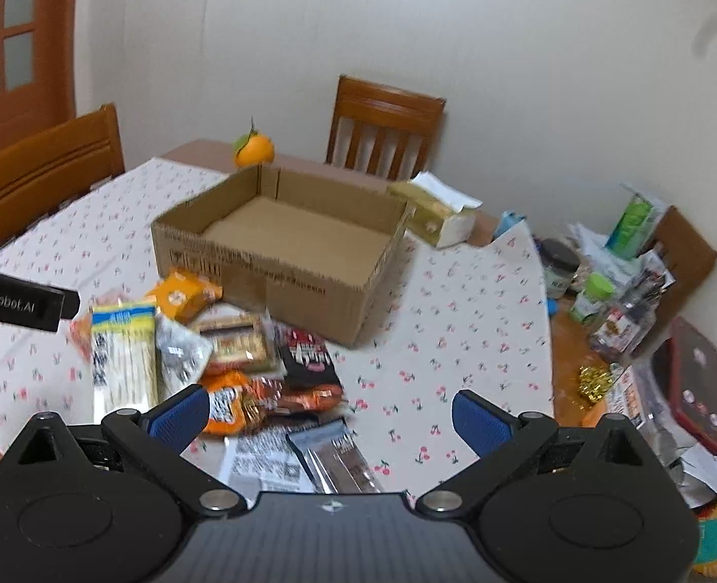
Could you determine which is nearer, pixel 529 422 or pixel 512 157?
pixel 529 422

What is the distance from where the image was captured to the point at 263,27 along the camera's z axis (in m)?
1.18

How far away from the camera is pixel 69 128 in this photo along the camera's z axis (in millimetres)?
515

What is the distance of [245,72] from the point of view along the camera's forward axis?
1.31 m

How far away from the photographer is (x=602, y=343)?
46.5 cm

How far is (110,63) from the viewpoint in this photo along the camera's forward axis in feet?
4.49

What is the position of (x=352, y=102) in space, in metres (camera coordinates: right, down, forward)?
(-0.012, -0.673, 1.229)

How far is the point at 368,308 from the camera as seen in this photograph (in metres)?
0.40

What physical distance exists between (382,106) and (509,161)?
1.670 ft

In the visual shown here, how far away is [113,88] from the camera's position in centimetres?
145.2

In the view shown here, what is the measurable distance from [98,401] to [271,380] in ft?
0.52

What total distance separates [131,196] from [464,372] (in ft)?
1.93

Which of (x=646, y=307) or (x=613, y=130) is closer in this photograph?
(x=646, y=307)

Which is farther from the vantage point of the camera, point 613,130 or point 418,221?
point 613,130

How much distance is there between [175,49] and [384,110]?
1.01m

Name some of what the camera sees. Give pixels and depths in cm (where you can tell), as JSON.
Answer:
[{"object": "tissue box", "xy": [434, 211], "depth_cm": 57.0}, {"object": "blue-yellow header", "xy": [124, 317], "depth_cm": 30.6}, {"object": "empty cardboard box", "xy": [264, 270], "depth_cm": 36.1}, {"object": "black packet", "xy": [307, 356], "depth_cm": 34.1}, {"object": "red phone", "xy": [695, 386]}, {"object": "orange packet", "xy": [185, 295], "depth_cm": 36.4}]

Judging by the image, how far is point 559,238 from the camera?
133.6cm

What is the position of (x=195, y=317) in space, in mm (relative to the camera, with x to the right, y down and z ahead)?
(-175, 27, 382)
